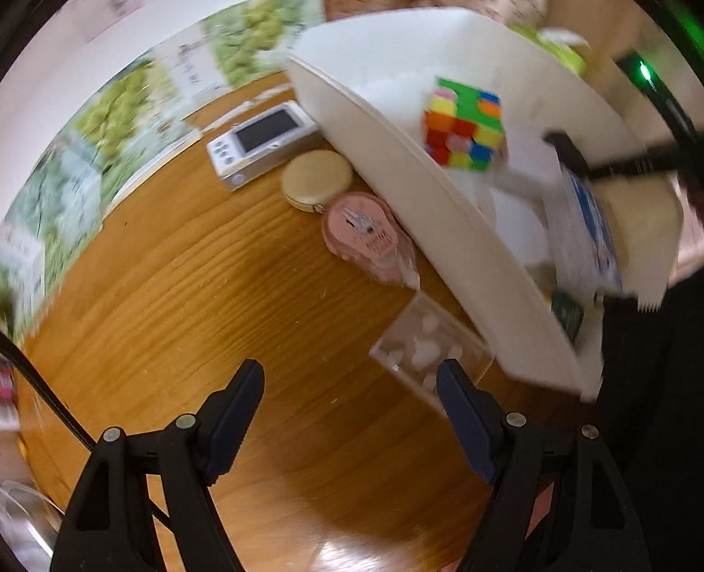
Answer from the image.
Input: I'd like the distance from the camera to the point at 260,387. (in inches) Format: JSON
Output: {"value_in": 4}
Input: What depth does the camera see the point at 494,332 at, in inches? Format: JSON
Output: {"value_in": 6}
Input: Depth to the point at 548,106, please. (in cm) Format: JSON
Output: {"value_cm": 21}
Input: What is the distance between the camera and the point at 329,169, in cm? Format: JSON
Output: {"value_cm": 20}
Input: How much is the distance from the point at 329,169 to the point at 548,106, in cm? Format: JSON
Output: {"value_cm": 26}
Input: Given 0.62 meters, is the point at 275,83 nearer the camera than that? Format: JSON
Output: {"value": true}
